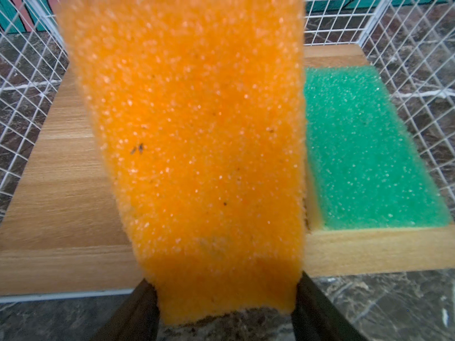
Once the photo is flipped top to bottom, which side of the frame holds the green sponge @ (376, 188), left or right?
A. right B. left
A.
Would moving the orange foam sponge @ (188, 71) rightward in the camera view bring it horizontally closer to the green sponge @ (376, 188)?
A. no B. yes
B.
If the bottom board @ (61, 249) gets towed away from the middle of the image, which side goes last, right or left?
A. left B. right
B.
